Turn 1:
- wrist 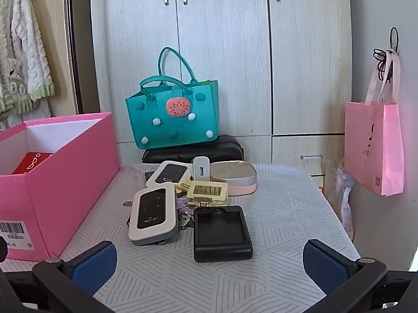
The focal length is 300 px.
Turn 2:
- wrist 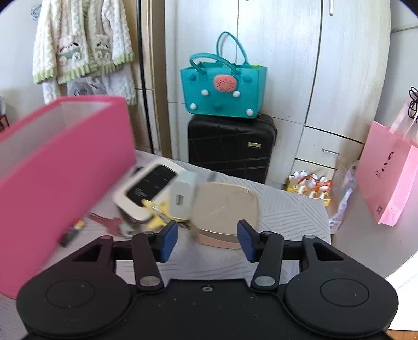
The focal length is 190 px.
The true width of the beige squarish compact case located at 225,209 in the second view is 71 millimeters.
